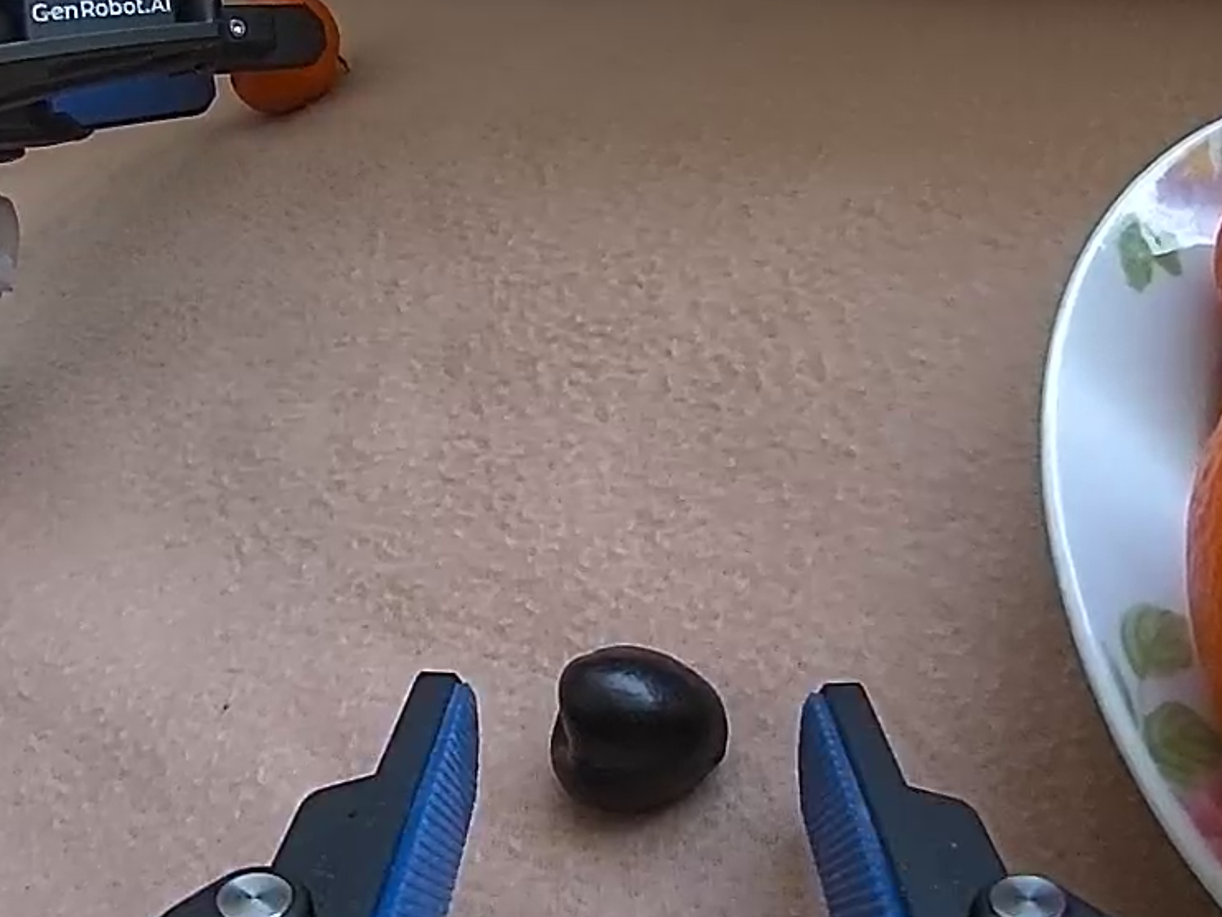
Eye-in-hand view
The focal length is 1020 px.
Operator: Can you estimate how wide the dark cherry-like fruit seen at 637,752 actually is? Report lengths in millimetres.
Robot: 23 millimetres.
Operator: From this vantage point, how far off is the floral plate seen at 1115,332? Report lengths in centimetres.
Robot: 13.6 centimetres.
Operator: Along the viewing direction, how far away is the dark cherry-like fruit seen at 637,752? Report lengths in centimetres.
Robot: 12.8 centimetres.
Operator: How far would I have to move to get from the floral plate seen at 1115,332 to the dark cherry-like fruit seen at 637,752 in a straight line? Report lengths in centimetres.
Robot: 9.0 centimetres.
